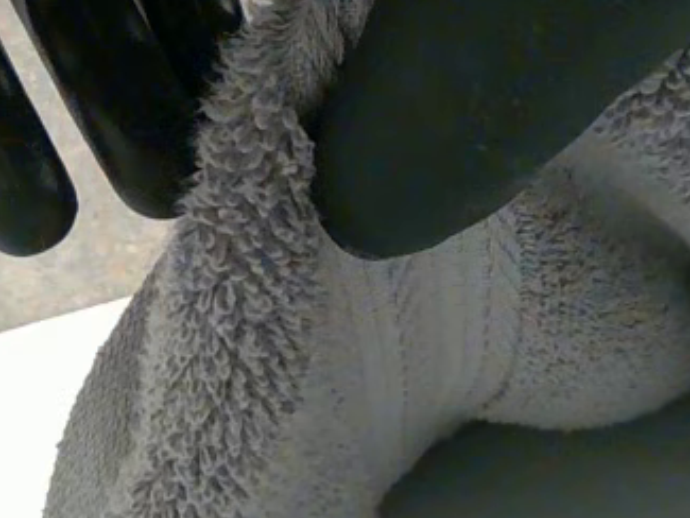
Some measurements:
The distance from the camera to the spot at pixel (73, 162) comes out to 60.2 cm.
Seen from the camera, the spot at pixel (30, 311) lies at a depth of 62.1 cm.
The direct distance between the spot at pixel (83, 332) and the spot at pixel (73, 162) works out to 12.8 cm.
The distance from the camera to the spot at pixel (79, 355) is 53.0 cm.
The image puts the spot at pixel (83, 332) at a depth of 57.4 cm.
The straight-line distance between the spot at pixel (30, 311) and the spot at pixel (107, 283) is 6.2 cm.
The 3D distance between the spot at pixel (79, 355) and the spot at pixel (22, 283) comes to 12.0 cm.
